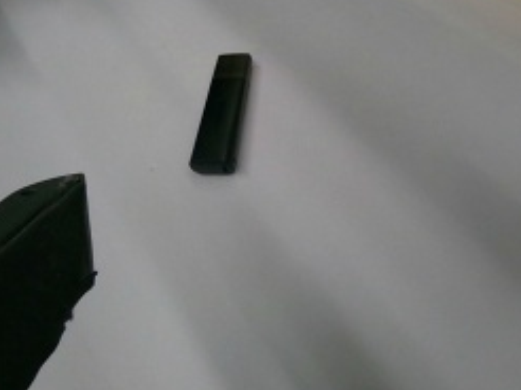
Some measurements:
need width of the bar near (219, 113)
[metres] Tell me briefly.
Somewhere near 0.018 m.
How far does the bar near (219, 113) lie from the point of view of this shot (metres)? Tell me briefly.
Looks like 0.195 m.
